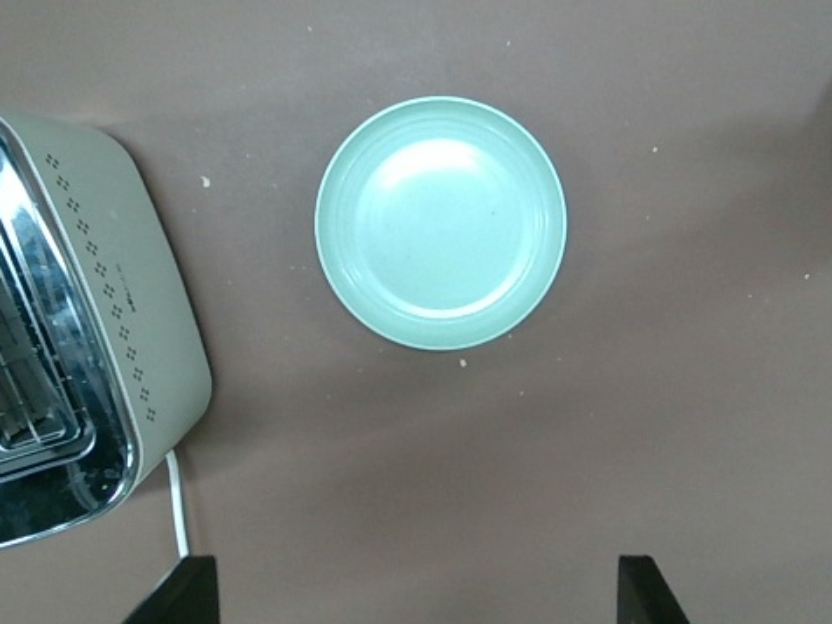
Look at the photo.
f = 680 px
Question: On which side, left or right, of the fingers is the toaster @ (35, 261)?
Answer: left

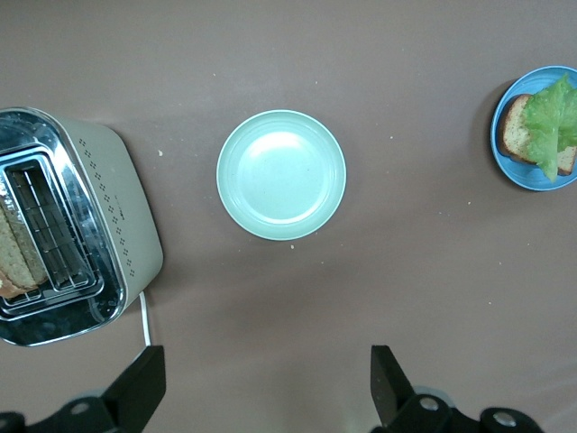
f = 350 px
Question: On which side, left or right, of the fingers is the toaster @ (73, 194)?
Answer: left

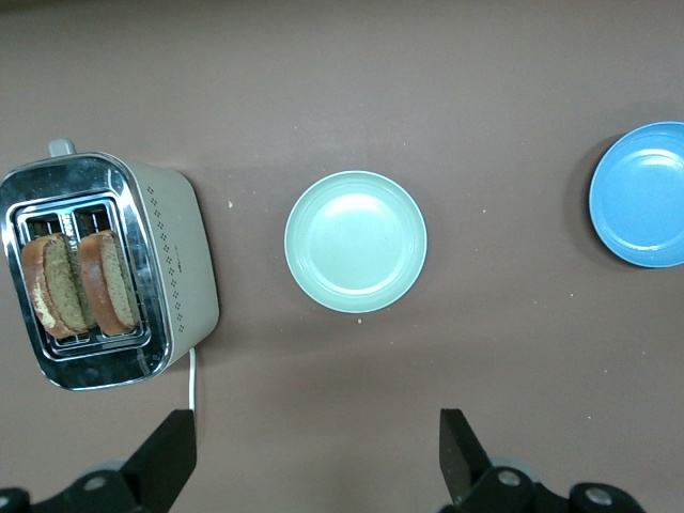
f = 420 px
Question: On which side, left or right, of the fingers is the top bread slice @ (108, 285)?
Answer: left

